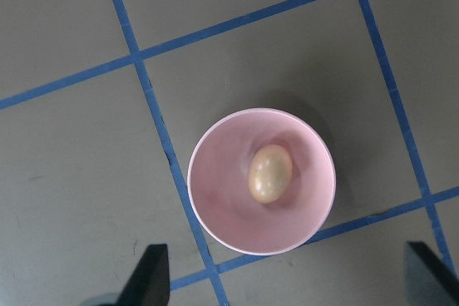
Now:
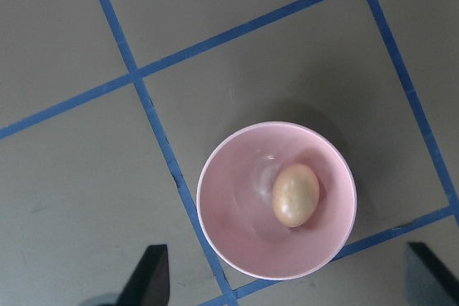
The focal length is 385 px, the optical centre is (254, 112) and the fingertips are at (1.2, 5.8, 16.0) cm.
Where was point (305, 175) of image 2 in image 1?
[280, 155]
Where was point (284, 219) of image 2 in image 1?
[258, 197]
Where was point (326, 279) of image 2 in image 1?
[303, 260]
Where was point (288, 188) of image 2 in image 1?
[263, 167]
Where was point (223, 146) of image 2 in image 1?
[215, 128]
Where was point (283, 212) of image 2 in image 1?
[258, 190]
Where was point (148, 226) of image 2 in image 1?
[139, 200]
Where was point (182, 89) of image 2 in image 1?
[180, 73]
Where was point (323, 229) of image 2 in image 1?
[300, 210]
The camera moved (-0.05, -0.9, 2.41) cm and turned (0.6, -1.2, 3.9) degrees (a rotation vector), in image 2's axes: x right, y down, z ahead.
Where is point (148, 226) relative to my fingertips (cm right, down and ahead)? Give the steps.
Match in image 1: (139, 200)
Lens distortion: small
With the camera's turn undone = (139, 200) rotated by (-0.6, 1.2, -3.9) degrees = (154, 211)
Shift in y = 211 − 226 = -15 px
Pixels from centre = 211 − 112 = 99 px
Depth = (focal length × move down − pixels from centre × move ahead) ÷ shift = (385 × (-0.9) − 99 × 2.41) ÷ (-15) = (-346.5 − 238.59) ÷ (-15) = -585.09 ÷ (-15) = 39.0 cm
Right of the camera = (x − centre x) × depth ÷ focal length = (148 − 254) × 39.0 ÷ 385 = -10.7 cm
Down from the camera = (y − centre y) × depth ÷ focal length = (226 − 112) × 39.0 ÷ 385 = 11.5 cm
From the fingertips = (right, down, depth) − fingertips = (-10.7, 11.5, 39.0) − (1.2, 5.8, 16.0) = (-11.9, 5.7, 23.0) cm
Between the fingers? no
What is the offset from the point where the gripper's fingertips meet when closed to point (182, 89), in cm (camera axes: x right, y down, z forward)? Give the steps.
Match in image 1: (180, 73)
Lens distortion: small
With the camera's turn undone = (180, 73) rotated by (-0.6, 1.2, -3.9) degrees = (186, 82)
Shift in y = 82 − 89 = -7 px, too small to triangulate
Estimated depth ≈ 37.6 cm
Right of the camera = (x − centre x) × depth ÷ focal length = (182 − 254) × 37.6 ÷ 385 = -7.0 cm
Down from the camera = (y − centre y) × depth ÷ focal length = (89 − 112) × 37.6 ÷ 385 = -2.2 cm
From the fingertips = (right, down, depth) − fingertips = (-7.0, -2.2, 37.6) − (1.2, 5.8, 16.0) = (-8.2, -8.0, 21.6) cm
Between the fingers? no
